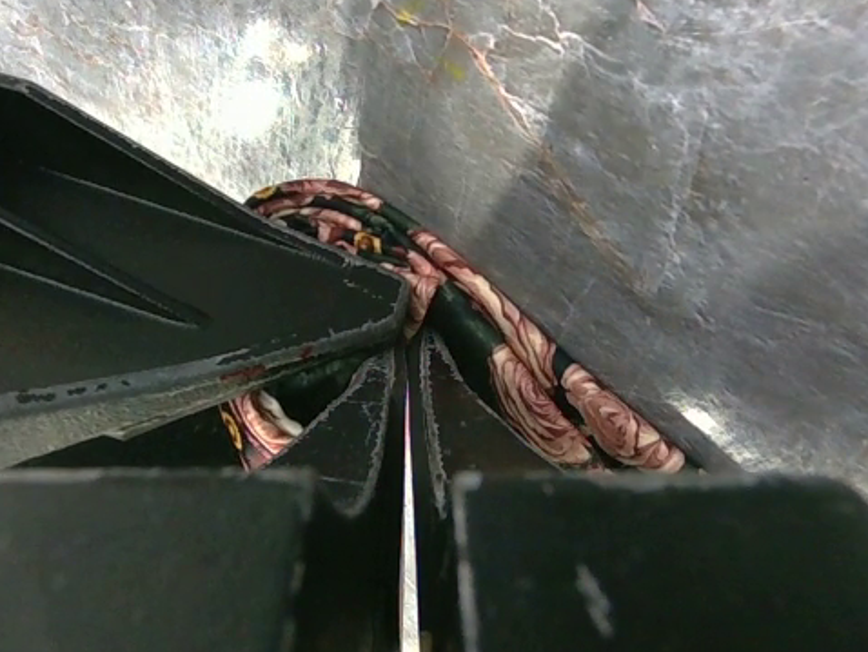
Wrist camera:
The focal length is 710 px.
The gap from the gripper tips to the fabric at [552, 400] is around 3.5 centimetres.
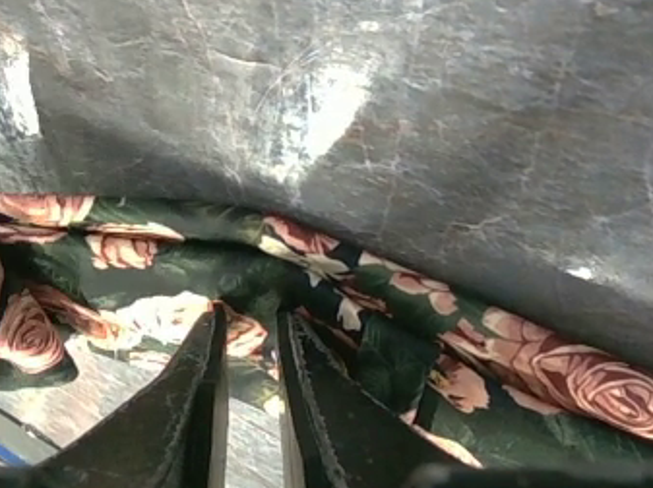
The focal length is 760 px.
The gap from the gripper tips to the floral fabric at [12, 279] is around 5.2 centimetres.
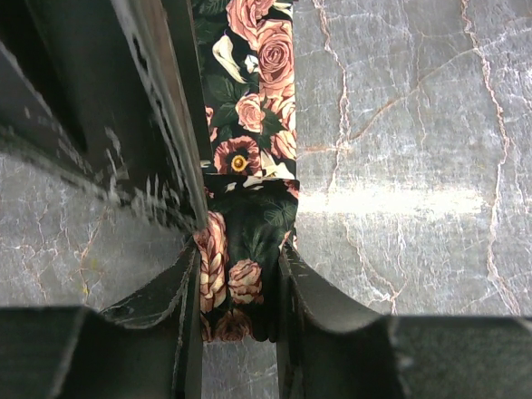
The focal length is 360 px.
The gap from the gripper tips to the fabric at [243, 17] is around 9.6 centimetres.
